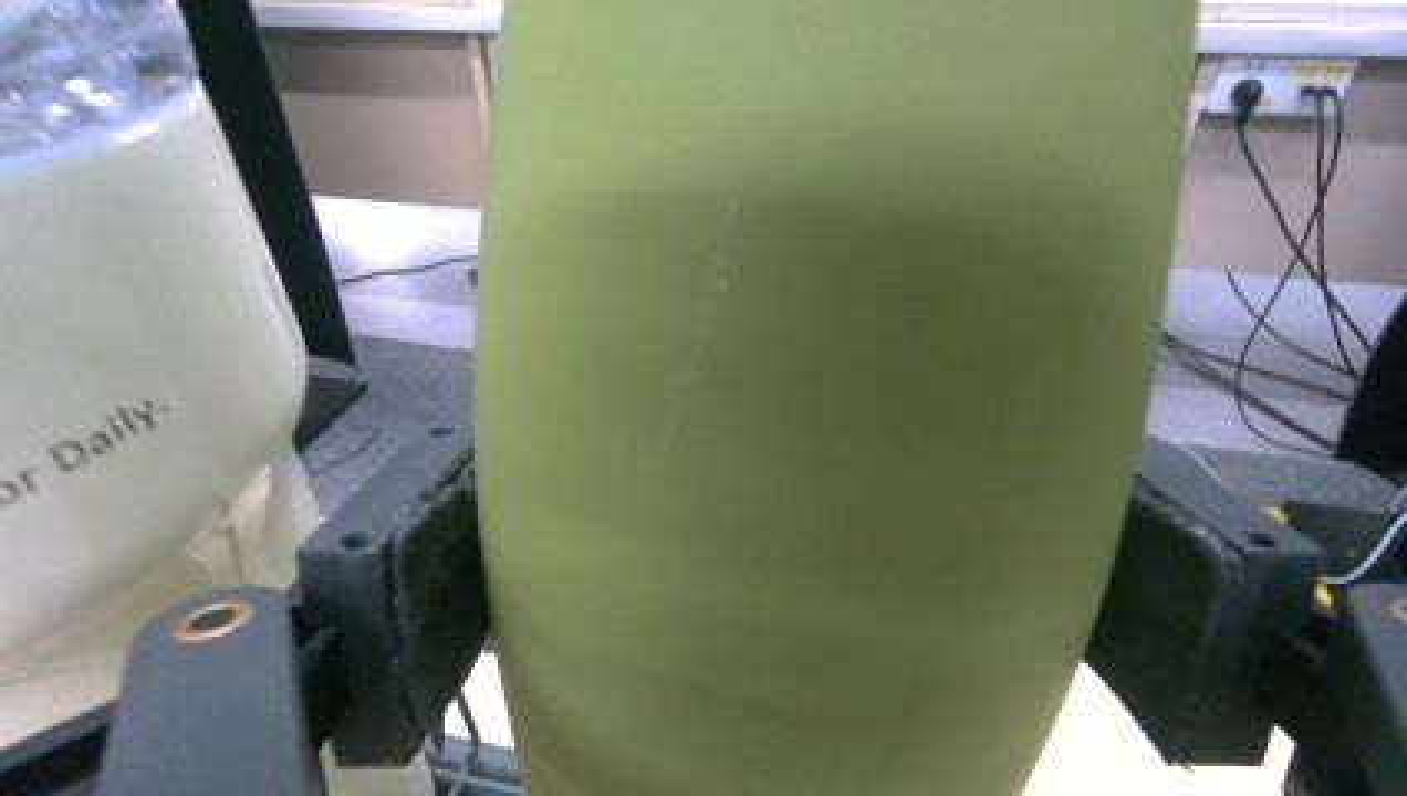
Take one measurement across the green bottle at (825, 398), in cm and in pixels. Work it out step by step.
Physical size ≈ 6.1 cm
Endpoints: (476, 398), (1149, 398)
Apparent size = 1149 - 476 = 673 px
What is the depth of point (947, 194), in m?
0.05
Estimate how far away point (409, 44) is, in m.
1.35
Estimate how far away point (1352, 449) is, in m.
1.08
